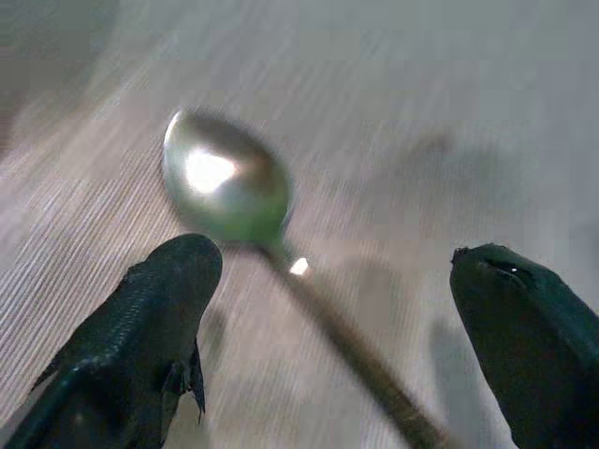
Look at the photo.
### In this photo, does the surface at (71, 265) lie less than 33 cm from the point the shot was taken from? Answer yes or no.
yes

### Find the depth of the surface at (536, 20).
20.7 cm

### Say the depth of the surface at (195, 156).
15.5 cm

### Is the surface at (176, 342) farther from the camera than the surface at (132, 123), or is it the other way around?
the surface at (132, 123)

